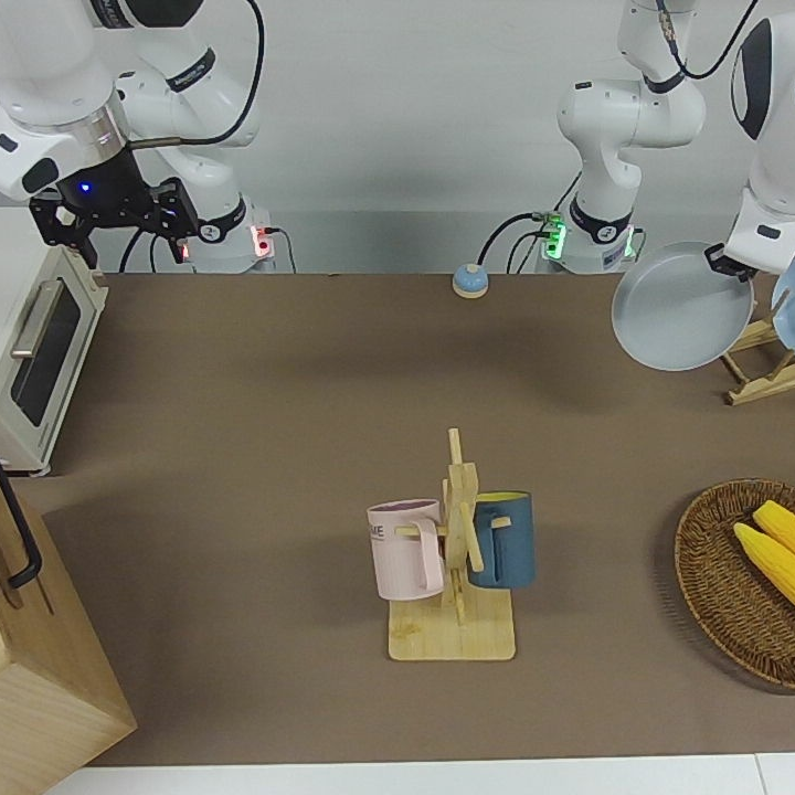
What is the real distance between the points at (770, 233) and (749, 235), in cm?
1.9
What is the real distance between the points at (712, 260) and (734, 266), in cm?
4.4
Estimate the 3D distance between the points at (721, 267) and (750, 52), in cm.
25.5
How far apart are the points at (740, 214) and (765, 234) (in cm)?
3.3
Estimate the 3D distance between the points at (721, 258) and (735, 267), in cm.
4.2
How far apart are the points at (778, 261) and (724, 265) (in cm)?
13.4
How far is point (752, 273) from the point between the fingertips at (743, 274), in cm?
2.4
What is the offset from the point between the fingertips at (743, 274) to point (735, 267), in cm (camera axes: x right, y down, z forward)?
-3.5, 0.1, -5.2
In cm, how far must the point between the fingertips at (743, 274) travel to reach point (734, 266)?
6.8
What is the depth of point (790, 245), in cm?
68.0
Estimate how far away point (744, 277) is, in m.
0.874
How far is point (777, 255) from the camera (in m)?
0.684
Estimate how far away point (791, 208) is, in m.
0.662
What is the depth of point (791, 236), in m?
0.680
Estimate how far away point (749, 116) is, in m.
0.646
